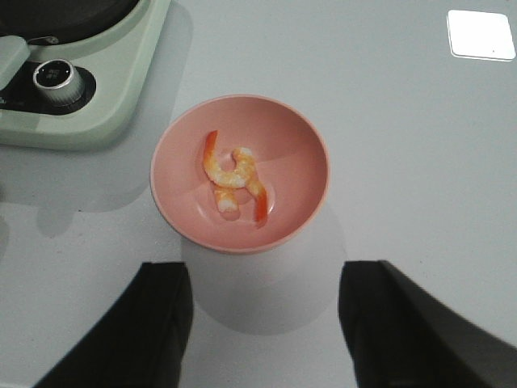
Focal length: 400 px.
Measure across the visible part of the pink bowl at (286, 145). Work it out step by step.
Actual size ≈ 13.2 cm
Edge pixels: (150, 173), (328, 173)
Size in pixels = 328 − 150 = 178 px
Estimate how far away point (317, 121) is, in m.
0.390
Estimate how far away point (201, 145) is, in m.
0.341
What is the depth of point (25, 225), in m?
0.342
